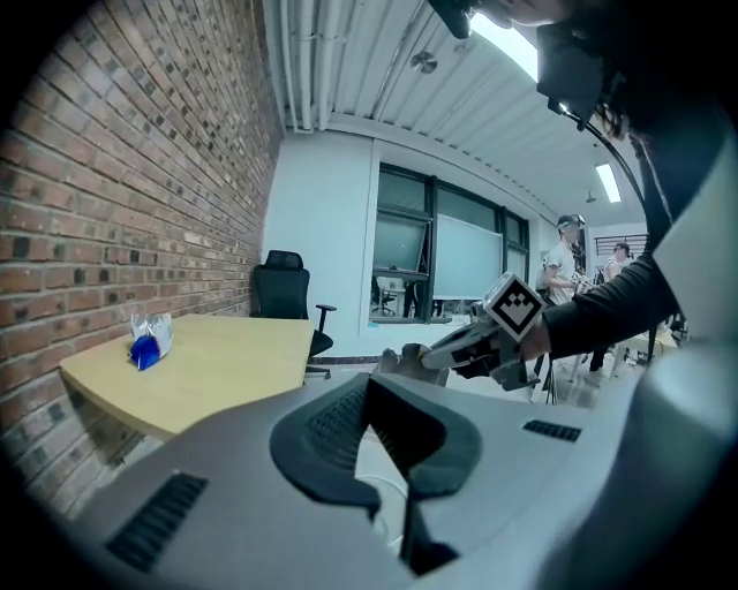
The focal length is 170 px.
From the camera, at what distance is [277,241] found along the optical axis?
158.7cm

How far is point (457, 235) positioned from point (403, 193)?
107.4 cm

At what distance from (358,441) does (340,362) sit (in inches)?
74.25

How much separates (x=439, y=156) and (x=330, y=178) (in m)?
1.52

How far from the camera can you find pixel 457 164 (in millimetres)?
1974

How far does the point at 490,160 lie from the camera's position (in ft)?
6.46

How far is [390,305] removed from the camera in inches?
96.64

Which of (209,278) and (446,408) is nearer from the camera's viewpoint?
(446,408)

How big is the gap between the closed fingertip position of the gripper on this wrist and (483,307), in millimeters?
178

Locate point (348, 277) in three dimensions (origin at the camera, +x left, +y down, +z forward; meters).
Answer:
(0.188, -0.149, 1.800)

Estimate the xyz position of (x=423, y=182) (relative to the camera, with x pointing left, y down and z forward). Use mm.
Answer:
(-879, -1684, 2366)

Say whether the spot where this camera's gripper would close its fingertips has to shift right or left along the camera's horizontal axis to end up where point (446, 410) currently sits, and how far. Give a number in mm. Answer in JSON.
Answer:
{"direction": "right", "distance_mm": 26}

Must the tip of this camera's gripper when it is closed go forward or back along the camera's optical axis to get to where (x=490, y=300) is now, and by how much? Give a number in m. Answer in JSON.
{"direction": "forward", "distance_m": 0.085}

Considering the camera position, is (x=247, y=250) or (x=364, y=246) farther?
(x=364, y=246)

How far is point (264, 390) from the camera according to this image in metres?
0.24

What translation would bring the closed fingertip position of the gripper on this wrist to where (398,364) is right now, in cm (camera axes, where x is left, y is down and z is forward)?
(-4.4, 6.7, 16.0)

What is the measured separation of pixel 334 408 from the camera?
73 mm

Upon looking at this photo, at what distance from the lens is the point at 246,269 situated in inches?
48.95

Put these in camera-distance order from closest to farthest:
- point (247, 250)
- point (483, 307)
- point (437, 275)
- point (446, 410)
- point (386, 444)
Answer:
point (446, 410) → point (386, 444) → point (483, 307) → point (247, 250) → point (437, 275)

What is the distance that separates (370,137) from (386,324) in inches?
94.14

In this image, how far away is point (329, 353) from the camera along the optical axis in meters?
1.79

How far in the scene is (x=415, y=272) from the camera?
2380mm

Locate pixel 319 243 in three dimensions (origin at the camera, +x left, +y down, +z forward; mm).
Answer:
(474, -484, 1699)

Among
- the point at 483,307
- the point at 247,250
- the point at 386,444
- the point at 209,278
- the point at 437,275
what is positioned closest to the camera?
the point at 386,444

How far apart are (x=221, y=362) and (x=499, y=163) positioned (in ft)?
11.89

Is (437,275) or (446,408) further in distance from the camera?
(437,275)

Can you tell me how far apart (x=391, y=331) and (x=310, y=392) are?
6.817 feet
